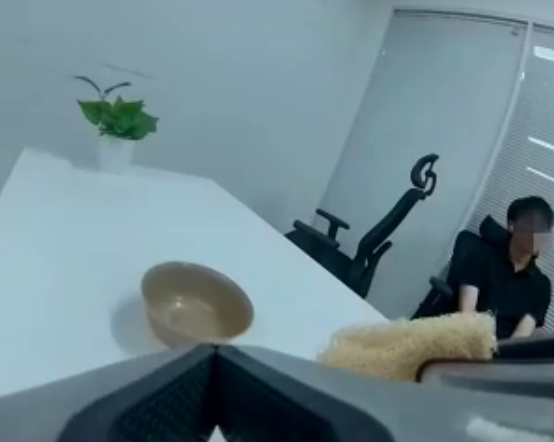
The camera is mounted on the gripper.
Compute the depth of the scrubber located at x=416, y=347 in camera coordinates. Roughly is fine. approx. 0.14 meters
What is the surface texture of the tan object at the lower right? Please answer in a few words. Rough and fibrous
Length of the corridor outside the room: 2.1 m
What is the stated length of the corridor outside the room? The stated length of the corridor is 2.1 m.
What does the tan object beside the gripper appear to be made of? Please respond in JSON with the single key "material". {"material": "loofah-like plant fibre"}
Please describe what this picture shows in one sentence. A tilted view shows a white table with a brownish bowl and a potted green plant on it, a tan fibrous scrubber near the gripper, and a person in dark clothing seated near an empty black office chair.
